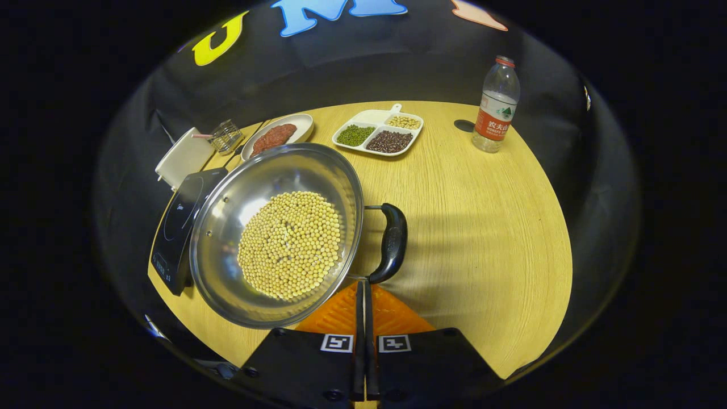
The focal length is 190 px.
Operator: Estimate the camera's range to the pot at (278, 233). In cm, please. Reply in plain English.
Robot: The z-distance from the camera to the pot at (278, 233) is 23.7cm.
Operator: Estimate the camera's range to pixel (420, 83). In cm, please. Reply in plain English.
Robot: The z-distance from the camera to pixel (420, 83) is 39.5cm.
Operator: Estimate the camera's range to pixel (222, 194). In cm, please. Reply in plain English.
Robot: The z-distance from the camera to pixel (222, 194) is 24.1cm.
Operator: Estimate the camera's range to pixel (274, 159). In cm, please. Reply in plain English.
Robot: The z-distance from the camera to pixel (274, 159) is 25.2cm.
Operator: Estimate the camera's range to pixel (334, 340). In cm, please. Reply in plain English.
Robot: The z-distance from the camera to pixel (334, 340) is 6.1cm.
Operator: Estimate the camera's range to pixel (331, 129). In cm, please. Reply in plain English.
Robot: The z-distance from the camera to pixel (331, 129) is 39.9cm.
